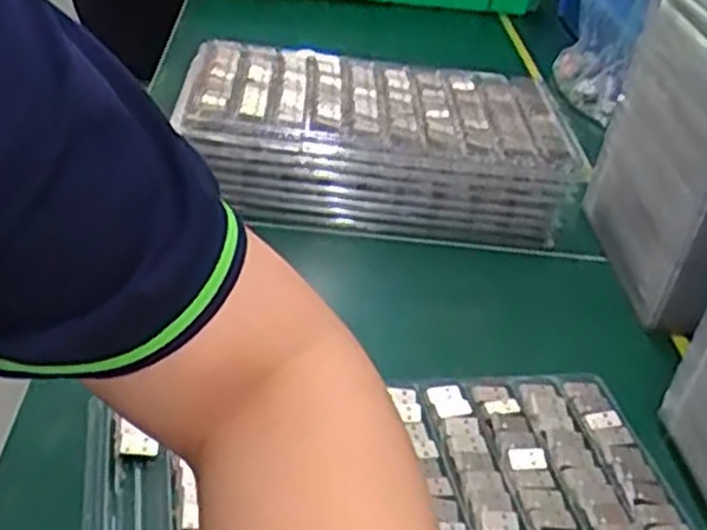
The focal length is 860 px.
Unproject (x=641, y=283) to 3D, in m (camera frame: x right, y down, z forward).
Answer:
(0.198, 0.013, 0.597)

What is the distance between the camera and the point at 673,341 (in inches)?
22.48

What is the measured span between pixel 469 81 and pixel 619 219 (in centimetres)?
18.6

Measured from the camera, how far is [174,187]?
260 mm

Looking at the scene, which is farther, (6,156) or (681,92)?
(681,92)

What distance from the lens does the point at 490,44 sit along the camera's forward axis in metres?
1.13

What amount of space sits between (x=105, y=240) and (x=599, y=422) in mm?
334

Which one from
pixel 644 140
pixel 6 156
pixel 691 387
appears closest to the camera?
pixel 6 156

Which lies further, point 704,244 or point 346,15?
point 346,15

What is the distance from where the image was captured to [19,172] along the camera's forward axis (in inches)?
8.82

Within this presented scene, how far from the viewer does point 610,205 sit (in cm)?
67.3

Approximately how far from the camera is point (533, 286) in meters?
0.62

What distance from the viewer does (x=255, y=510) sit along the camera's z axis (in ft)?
0.77

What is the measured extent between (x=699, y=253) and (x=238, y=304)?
38.6 cm

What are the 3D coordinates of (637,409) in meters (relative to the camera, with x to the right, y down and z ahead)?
(0.167, 0.086, 0.512)

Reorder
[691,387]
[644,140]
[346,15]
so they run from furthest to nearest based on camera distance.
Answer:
1. [346,15]
2. [644,140]
3. [691,387]

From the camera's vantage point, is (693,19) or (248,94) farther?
(248,94)

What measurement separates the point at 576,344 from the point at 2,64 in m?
0.44

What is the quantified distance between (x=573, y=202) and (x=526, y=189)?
0.146 ft

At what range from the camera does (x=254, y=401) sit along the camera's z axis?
0.839 ft

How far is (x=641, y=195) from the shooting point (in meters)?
0.62

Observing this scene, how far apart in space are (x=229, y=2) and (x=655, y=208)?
2.087 ft

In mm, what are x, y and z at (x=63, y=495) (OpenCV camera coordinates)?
(-137, 109, 402)
